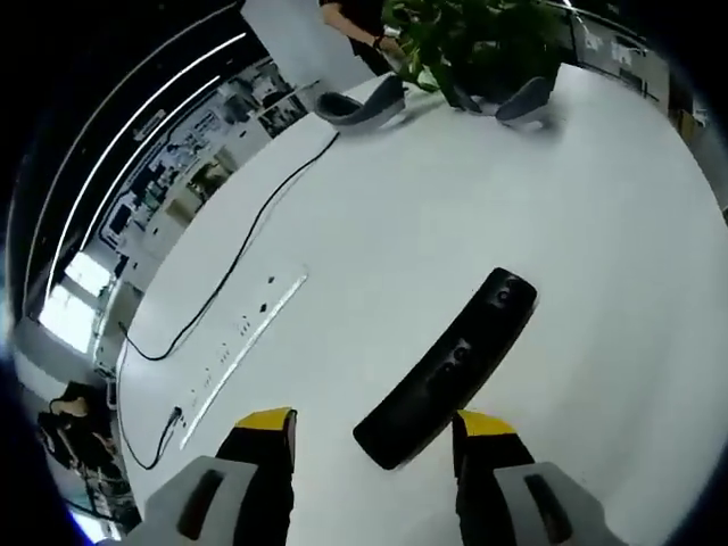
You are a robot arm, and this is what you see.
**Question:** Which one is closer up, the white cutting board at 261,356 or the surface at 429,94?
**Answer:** Not in the image

**Question:** If I'm looking through this camera, how far away is the surface at 323,217 (centimetres)? Digits only.
**Answer:** 27.0

